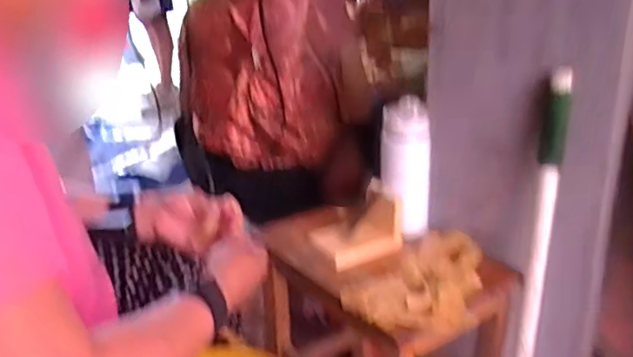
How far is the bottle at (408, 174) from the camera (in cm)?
87.5
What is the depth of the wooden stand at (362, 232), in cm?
86.1
